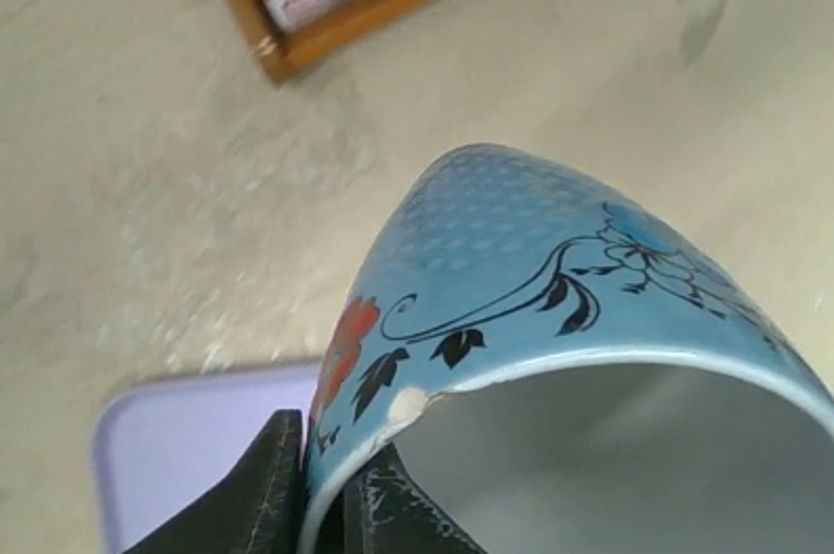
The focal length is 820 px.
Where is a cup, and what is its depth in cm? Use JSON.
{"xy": [748, 479], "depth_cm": 13.5}
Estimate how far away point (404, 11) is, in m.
0.37
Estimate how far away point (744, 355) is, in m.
0.10
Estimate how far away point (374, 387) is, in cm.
11.0
